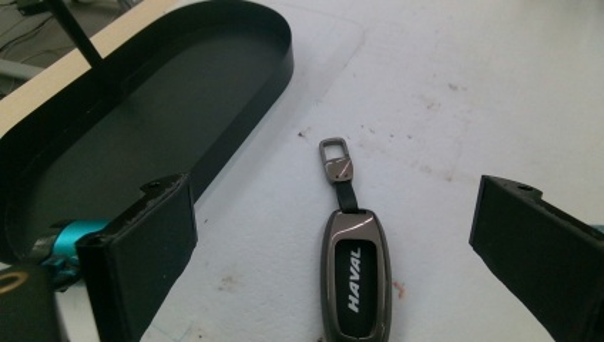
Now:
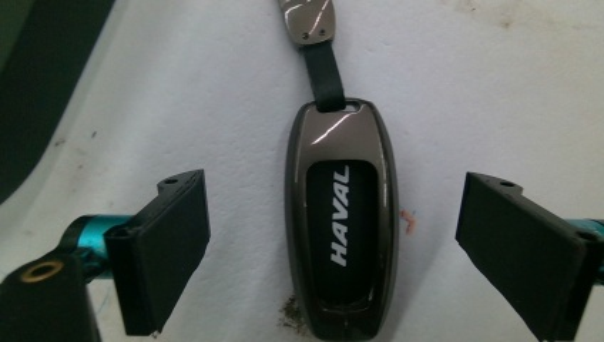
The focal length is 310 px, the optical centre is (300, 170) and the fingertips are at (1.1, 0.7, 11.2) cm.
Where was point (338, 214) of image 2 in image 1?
[353, 276]
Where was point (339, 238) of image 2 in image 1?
[354, 292]
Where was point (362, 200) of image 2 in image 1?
[368, 268]
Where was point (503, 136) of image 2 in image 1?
[456, 239]
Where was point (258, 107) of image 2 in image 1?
[306, 213]
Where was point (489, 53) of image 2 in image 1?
[441, 193]
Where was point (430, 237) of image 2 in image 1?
[415, 302]
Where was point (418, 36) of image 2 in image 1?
[399, 182]
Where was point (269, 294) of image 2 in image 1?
[304, 335]
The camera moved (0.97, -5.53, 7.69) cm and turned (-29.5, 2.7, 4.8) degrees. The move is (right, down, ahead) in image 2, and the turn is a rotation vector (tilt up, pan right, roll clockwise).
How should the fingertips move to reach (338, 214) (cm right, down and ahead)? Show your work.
In image 1: (353, 276)
Lens distortion: small
Without the rotation = (353, 276) rotated by (29.5, -2.7, -4.8) degrees = (338, 108)
Parallax in y = 108 - 214 = -106 px
Pixels from centre = 108 - 170 = -62 px
Depth = (focal length * move down - pixels from centre * move ahead) / parallax = (310 * (-5.53) - (-62) * 7.69) / (-106) = (-1714.3 - (-476.78)) / (-106) = -1237.52 / (-106) = 11.7 cm
Right of the camera = (x - centre x) * depth / focal length = (338 - 300) * 11.7 / 310 = 1.4 cm
Down from the camera = (y - centre y) * depth / focal length = (214 - 170) * 11.7 / 310 = 1.7 cm
From the fingertips = (right, down, depth) - fingertips = (1.4, 1.7, 11.7) - (1.1, 0.7, 11.2) = (0.3, 1.0, 0.5) cm
Between the fingers? maybe
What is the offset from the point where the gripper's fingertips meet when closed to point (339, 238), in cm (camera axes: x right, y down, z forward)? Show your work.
In image 1: (354, 292)
Lens distortion: small
Without the rotation = (354, 292) rotated by (29.5, -2.7, -4.8) degrees = (339, 122)
Parallax in y = 122 - 238 = -116 px
Pixels from centre = 122 - 170 = -48 px
Depth = (focal length * move down - pixels from centre * move ahead) / parallax = (310 * (-5.53) - (-48) * 7.69) / (-116) = (-1714.3 - (-369.12)) / (-116) = -1345.18 / (-116) = 11.6 cm
Right of the camera = (x - centre x) * depth / focal length = (339 - 300) * 11.6 / 310 = 1.5 cm
Down from the camera = (y - centre y) * depth / focal length = (238 - 170) * 11.6 / 310 = 2.5 cm
From the fingertips = (right, down, depth) - fingertips = (1.5, 2.5, 11.6) - (1.1, 0.7, 11.2) = (0.4, 1.8, 0.4) cm
Between the fingers? no
